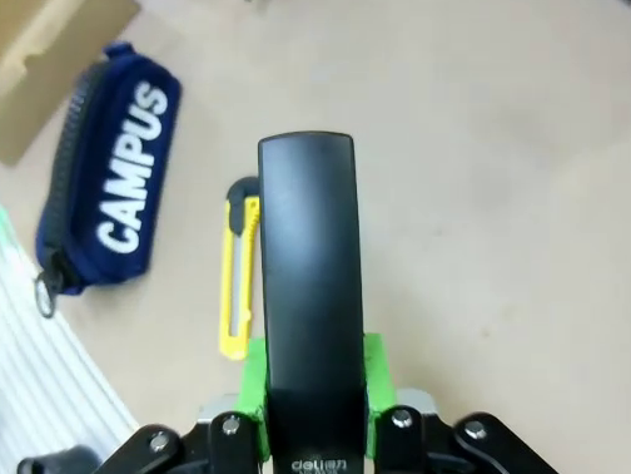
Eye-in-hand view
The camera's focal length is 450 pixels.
**Estimate how far from the lens the navy pencil case at [114, 179] is. Tell me briefly.**
Depth: 14.3 inches.

**Tell me the distance between the camera and the surface at [180, 391]. Answer in a sentence.**
It's roughly 14.0 inches from the lens.

**The stapler at [311, 282] is less than 10 inches from camera, true? Yes or no?**
yes

**What's the range from the camera to the surface at [304, 405]? Answer in a sentence.**
The camera is 4.7 inches from the surface at [304, 405].

